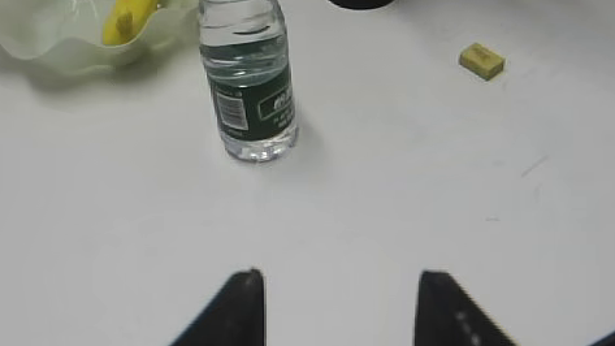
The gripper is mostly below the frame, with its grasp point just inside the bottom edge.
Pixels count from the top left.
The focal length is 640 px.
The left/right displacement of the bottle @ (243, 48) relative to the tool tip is 2.2 in to the left.
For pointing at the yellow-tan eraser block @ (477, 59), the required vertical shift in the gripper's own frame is down.
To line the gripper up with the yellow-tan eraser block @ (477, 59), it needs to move 4.7 in to the right.
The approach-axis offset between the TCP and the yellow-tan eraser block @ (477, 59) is 16.4 in.
